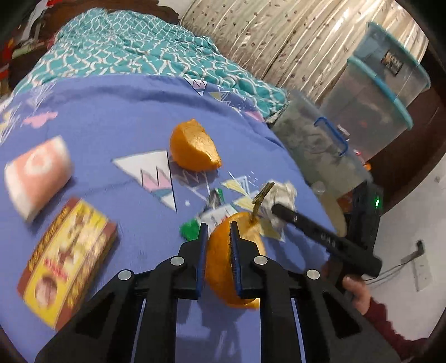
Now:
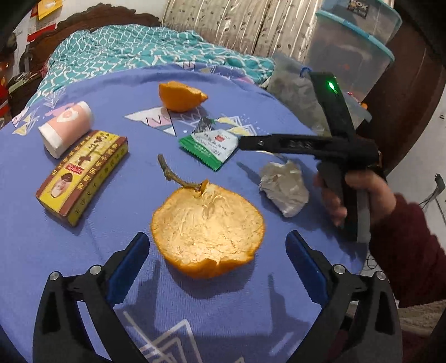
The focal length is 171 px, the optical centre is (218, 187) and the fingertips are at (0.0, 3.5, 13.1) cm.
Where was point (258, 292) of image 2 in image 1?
out of view
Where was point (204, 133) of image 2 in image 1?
[210, 215]
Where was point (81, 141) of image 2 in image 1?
[58, 214]
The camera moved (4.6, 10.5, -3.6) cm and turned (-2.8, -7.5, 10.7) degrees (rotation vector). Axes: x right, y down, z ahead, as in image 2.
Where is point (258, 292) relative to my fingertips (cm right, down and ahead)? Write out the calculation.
Same point in image 1: out of view, so can't triangulate
Estimated depth ≈ 13.9 cm
Right of the camera ≈ 3.8 cm
Down from the camera ≈ 10.0 cm
Offset = (right, down, depth) - fingertips = (3.8, 10.0, 13.9) - (0.0, 3.5, 13.1) = (3.8, 6.5, 0.8) cm
Between the fingers? no
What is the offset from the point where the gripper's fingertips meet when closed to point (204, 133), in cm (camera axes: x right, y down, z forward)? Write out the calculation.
Same point in image 1: (210, 215)
Lens distortion: small
Corrected for the turn = (210, 215) rotated by (2.8, 7.5, -10.7) degrees = (237, 206)
Parallax in y = 206 - 133 = 73 px
Pixels from centre = 206 - 187 = 19 px
Depth = (focal length × move down - pixels from centre × move ahead) / parallax = (171 × 10.5 - 19 × (-3.6)) / 73 = (1795.5 - (-68.4)) / 73 = 1863.9 / 73 = 25.5 cm
Right of the camera ≈ -2.3 cm
Down from the camera ≈ -8.3 cm
Offset = (right, down, depth) - fingertips = (-2.3, -8.3, 25.5) - (0.0, 3.5, 13.1) = (-2.3, -11.8, 12.4) cm
Between the fingers? no
